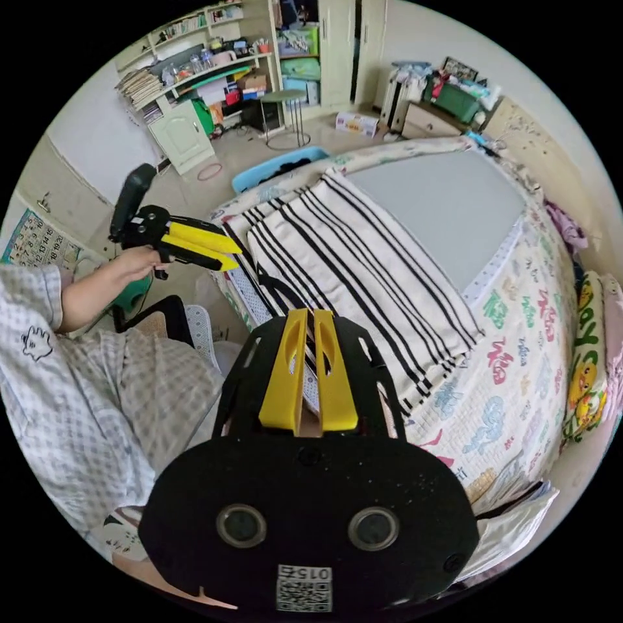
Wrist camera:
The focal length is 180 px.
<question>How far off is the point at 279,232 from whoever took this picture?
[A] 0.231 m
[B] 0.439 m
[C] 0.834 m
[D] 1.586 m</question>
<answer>[B] 0.439 m</answer>
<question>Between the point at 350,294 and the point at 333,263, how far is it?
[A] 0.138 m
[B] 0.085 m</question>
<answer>[B] 0.085 m</answer>
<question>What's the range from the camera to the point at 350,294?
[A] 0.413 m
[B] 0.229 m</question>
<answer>[A] 0.413 m</answer>
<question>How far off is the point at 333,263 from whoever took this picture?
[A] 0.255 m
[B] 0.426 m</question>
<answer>[B] 0.426 m</answer>
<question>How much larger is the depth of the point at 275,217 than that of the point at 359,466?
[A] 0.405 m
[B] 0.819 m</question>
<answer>[A] 0.405 m</answer>
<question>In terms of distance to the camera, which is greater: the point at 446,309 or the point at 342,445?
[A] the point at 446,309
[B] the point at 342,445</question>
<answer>[A] the point at 446,309</answer>
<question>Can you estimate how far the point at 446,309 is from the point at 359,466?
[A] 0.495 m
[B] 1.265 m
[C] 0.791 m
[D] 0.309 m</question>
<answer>[A] 0.495 m</answer>
